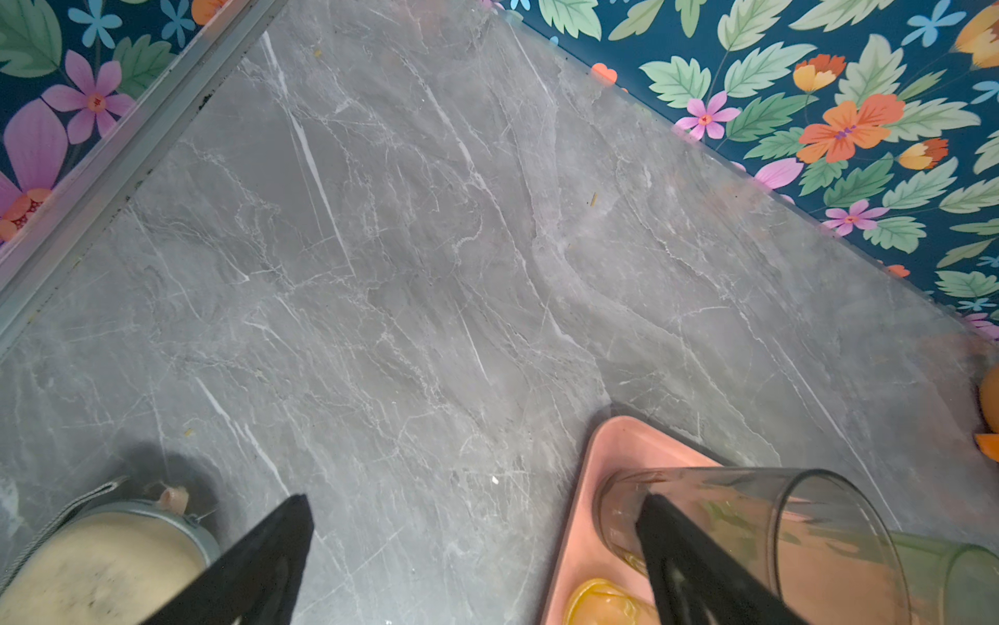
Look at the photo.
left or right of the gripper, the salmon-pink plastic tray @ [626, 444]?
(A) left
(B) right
B
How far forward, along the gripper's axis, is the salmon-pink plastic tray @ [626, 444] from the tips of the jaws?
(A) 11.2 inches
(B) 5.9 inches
B
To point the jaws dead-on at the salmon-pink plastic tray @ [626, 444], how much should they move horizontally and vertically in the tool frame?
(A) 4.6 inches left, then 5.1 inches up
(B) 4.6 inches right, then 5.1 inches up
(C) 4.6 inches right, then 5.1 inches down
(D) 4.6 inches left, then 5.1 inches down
C
